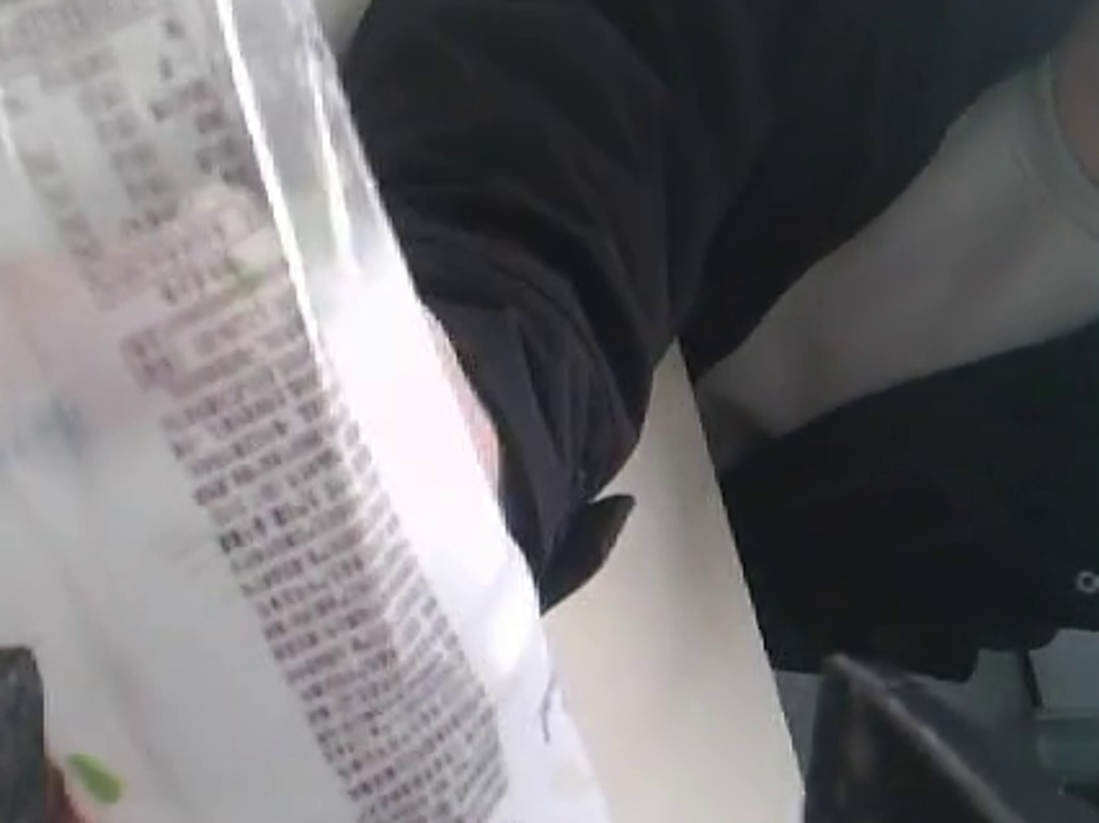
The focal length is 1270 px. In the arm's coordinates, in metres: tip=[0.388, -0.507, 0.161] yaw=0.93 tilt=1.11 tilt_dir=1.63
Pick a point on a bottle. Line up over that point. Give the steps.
Bottle: at (259, 571)
Spot straight below the gripper: (416, 745)
Offset right in the picture: about -0.018 m
Offset up in the picture: about 0.014 m
Picture right, in the arm's axes = (cos(yaw), sin(yaw)) = (cos(0.93), sin(0.93)) = (0.598, 0.802)
Picture up, in the arm's axes = (-sin(yaw), cos(yaw)) = (-0.802, 0.598)
Move = offset right * picture right + offset up * picture up = -0.018 * (0.598, 0.802) + 0.014 * (-0.802, 0.598) = (-0.022, -0.006) m
Target = tip + move = (0.388, -0.507) + (-0.022, -0.006) = (0.366, -0.513) m
Distance to move = sqrt((-0.022)^2 + (-0.006)^2) = 0.023 m
Lined up before the move (within 0.02 m)? 0.023 >= 0.02, so no
